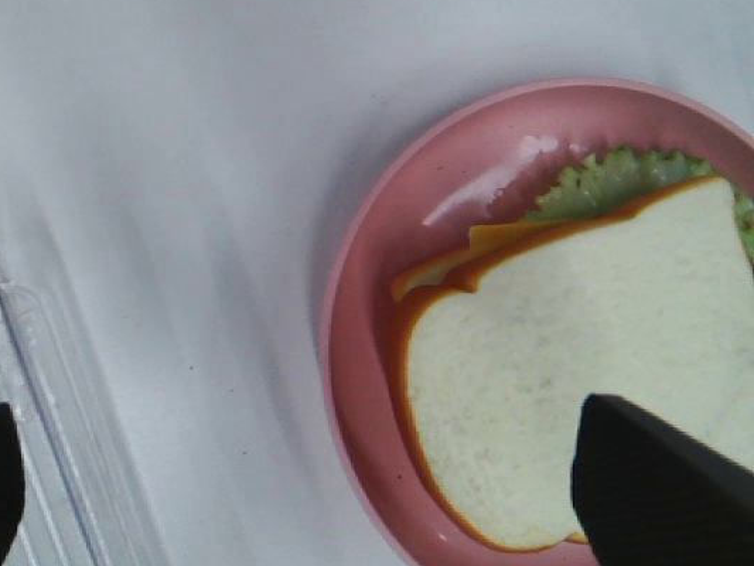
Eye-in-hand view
how much further does the gripper need to advance to be level with the plate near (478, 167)
Roughly is fine. 0.17m
Move the end effector until it points at the plate — how far in each direction, sideways and vertical? Roughly is fine. 0.07m to the right, then 0.01m up
